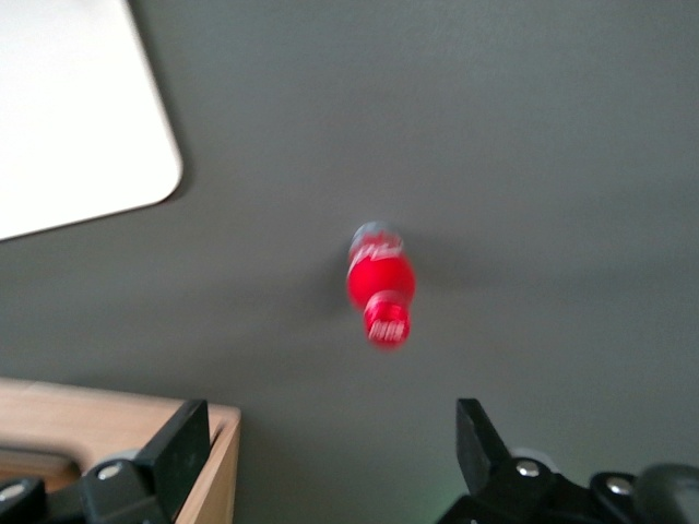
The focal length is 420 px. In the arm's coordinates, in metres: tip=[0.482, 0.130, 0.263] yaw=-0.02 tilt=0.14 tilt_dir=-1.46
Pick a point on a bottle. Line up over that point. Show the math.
Bottle: pixel (380, 283)
Going straight down, the gripper lands at: (339, 247)
Offset right in the picture ≈ 0.030 m
Offset up in the picture ≈ 0.005 m, ignoring height (the point only appears below the landing spot because of the viewpoint)
Picture right, in the arm's axes = (cos(yaw), sin(yaw)) = (cos(-0.02), sin(-0.02)) = (1.000, -0.020)
Picture up, in the arm's axes = (-sin(yaw), cos(yaw)) = (0.020, 1.000)
Move = offset right · picture right + offset up · picture up = 0.030 · (1.000, -0.020) + 0.005 · (0.020, 1.000) = (0.030, 0.004) m
Target = tip + move = (0.482, 0.130) + (0.030, 0.004) = (0.512, 0.134) m
Length of the move = √(0.030² + 0.004²) = 0.030 m
Lined up before moving (within 0.02 m)? 0.030 ≥ 0.02, so no
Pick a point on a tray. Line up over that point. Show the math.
Tray: pixel (76, 120)
Going straight down, the gripper lands at: (339, 247)
Offset right in the picture ≈ -0.229 m
Offset up in the picture ≈ 0.122 m
Picture right, in the arm's axes = (cos(yaw), sin(yaw)) = (cos(-0.02), sin(-0.02)) = (1.000, -0.020)
Picture up, in the arm's axes = (-sin(yaw), cos(yaw)) = (0.020, 1.000)
Move = offset right · picture right + offset up · picture up = -0.229 · (1.000, -0.020) + 0.122 · (0.020, 1.000) = (-0.227, 0.127) m
Target = tip + move = (0.482, 0.130) + (-0.227, 0.127) = (0.255, 0.257) m
Length of the move = √((-0.227)² + 0.127²) = 0.260 m
Lined up before moving (within 0.02 m)? 0.260 ≥ 0.02, so no
